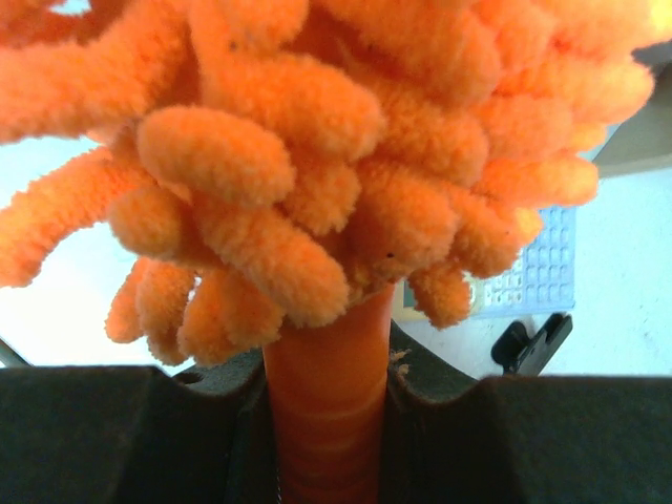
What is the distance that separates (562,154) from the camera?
2.48 inches

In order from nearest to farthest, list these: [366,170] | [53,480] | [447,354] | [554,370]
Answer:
[53,480]
[366,170]
[447,354]
[554,370]

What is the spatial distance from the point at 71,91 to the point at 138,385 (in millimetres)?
37

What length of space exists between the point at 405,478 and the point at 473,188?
46 millimetres

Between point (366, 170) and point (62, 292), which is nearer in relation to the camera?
point (366, 170)

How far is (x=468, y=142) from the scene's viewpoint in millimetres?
54

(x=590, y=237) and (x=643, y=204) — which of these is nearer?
(x=590, y=237)

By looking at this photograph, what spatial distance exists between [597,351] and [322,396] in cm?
33.6

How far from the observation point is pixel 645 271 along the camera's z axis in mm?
352

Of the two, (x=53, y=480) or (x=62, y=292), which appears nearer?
(x=53, y=480)

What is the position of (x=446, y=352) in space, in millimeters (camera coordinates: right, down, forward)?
(73, 63, 271)

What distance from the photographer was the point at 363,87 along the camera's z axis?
0.168ft

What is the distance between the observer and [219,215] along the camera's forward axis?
0.054 m

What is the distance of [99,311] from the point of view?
0.641ft

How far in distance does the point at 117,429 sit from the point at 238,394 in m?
0.036

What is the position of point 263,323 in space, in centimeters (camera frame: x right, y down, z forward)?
(-1.1, 1.0, 6.1)

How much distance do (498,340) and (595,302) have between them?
10.5 centimetres

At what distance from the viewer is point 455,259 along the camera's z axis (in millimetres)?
64

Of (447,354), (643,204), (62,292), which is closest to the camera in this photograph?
(62,292)

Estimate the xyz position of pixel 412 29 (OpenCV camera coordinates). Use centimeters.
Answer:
(0.9, -2.6, 4.8)

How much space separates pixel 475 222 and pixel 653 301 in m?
0.394

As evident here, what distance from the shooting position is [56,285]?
189mm

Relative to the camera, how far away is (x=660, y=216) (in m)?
0.358
